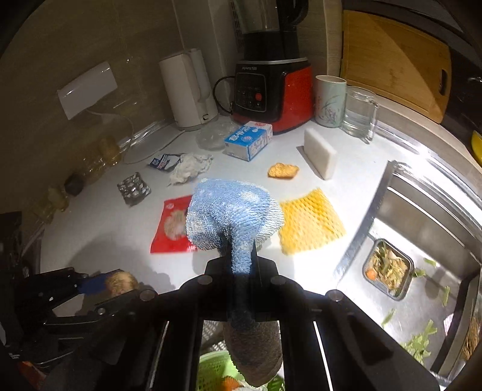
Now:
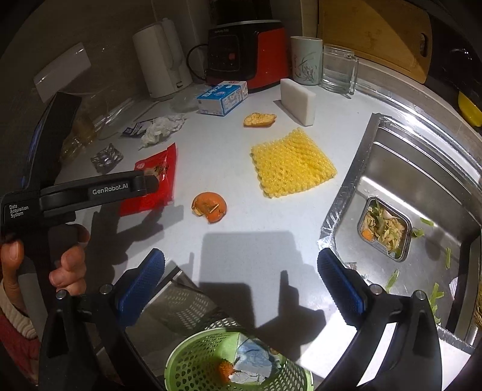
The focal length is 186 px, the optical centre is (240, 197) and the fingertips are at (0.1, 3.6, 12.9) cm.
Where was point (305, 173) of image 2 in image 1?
[319, 235]
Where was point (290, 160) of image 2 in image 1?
[308, 221]
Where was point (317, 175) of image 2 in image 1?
[329, 237]
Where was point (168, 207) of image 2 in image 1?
[197, 253]
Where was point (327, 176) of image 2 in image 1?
[338, 237]
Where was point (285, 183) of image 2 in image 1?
[301, 243]
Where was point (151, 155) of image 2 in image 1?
[180, 196]
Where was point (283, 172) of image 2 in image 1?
[300, 232]
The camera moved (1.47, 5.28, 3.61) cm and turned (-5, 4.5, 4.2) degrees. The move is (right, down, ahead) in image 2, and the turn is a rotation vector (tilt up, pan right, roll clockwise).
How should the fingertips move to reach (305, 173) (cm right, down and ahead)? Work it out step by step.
In image 1: (319, 235)
Lens distortion: too large to triangulate
Estimated depth ≈ 21.7 cm
Right of the camera ≈ 7.9 cm
Down from the camera ≈ -3.0 cm
Offset = (right, down, depth) − fingertips = (7.9, -3.0, 21.7) − (0.1, 3.6, 12.9) = (7.8, -6.6, 8.8) cm
Would the fingertips close on that exact spot? no
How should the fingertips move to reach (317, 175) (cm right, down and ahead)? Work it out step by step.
In image 1: (329, 237)
Lens distortion: too large to triangulate
Estimated depth ≈ 21.3 cm
Right of the camera ≈ 9.4 cm
Down from the camera ≈ -2.8 cm
Offset = (right, down, depth) − fingertips = (9.4, -2.8, 21.3) − (0.1, 3.6, 12.9) = (9.3, -6.4, 8.4) cm
Would the fingertips close on that exact spot? no
